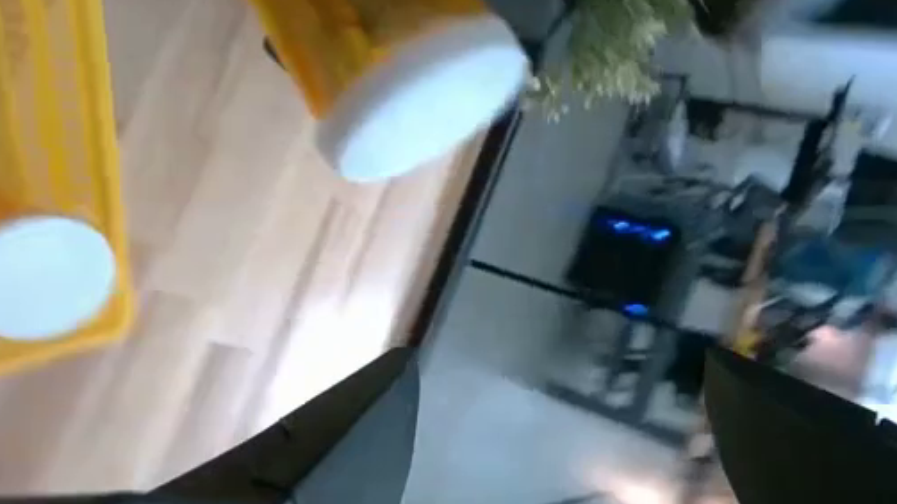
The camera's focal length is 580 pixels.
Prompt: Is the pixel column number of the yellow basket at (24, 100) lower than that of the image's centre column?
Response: yes

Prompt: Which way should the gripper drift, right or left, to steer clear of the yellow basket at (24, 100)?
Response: right

